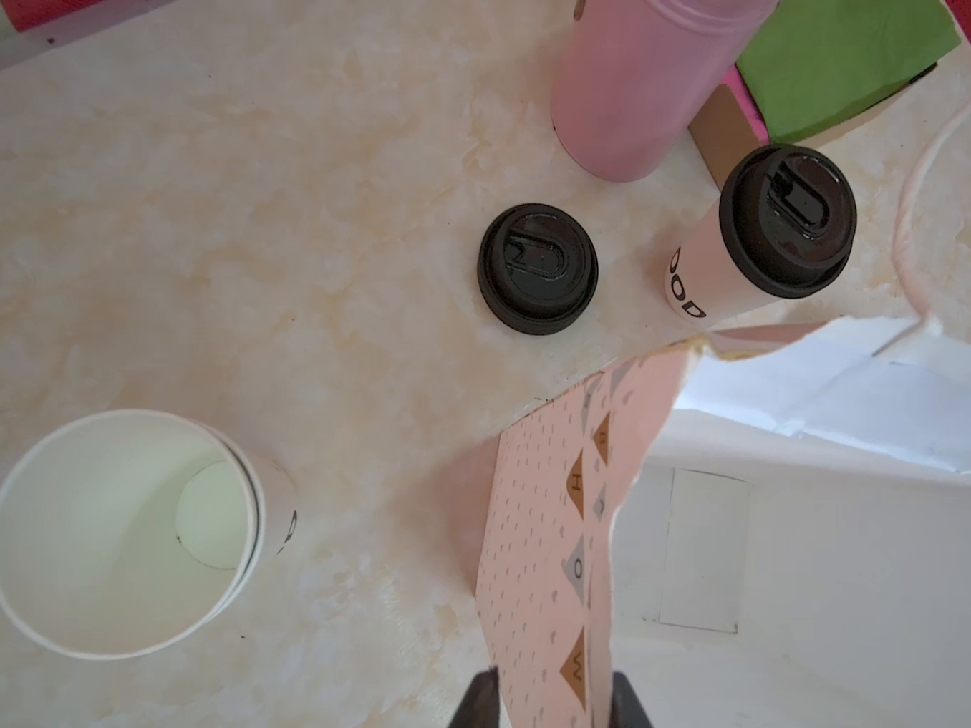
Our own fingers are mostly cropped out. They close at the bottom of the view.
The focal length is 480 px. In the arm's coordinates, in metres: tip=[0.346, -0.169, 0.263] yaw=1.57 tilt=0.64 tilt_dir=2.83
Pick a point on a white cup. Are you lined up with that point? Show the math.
White cup: at (138, 517)
Where the gripper would land if it went straight down: (542, 676)
Error right in the picture ~ -0.173 m
Error up in the picture ~ 0.025 m
Picture right, in the arm's axes = (cos(yaw), sin(yaw)) = (cos(1.57), sin(1.57)) = (0.001, 1.000)
Picture up, in the arm's axes = (-sin(yaw), cos(yaw)) = (-1.000, 0.001)
Move = error right * picture right + error up * picture up = -0.173 * (0.001, 1.000) + 0.025 * (-1.000, 0.001) = (-0.025, -0.173) m
Goal = tip + move = (0.346, -0.169) + (-0.025, -0.173) = (0.321, -0.342) m
Length of the move = sqrt((-0.025)**2 + (-0.173)**2) = 0.175 m
Lined up (within 0.02 m)? 0.175 >= 0.02, so no
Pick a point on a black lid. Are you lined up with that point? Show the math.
Black lid: at (539, 263)
Where the gripper would land if it went straight down: (542, 676)
Error right in the picture ~ 0.042 m
Error up in the picture ~ 0.187 m
Picture right, in the arm's axes = (cos(yaw), sin(yaw)) = (cos(1.57), sin(1.57)) = (0.001, 1.000)
Picture up, in the arm's axes = (-sin(yaw), cos(yaw)) = (-1.000, 0.001)
Move = error right * picture right + error up * picture up = 0.042 * (0.001, 1.000) + 0.187 * (-1.000, 0.001) = (-0.187, 0.042) m
Goal = tip + move = (0.346, -0.169) + (-0.187, 0.042) = (0.159, -0.127) m
Length of the move = sqrt((-0.187)**2 + 0.042**2) = 0.192 m
Lined up (within 0.02 m)? 0.192 >= 0.02, so no
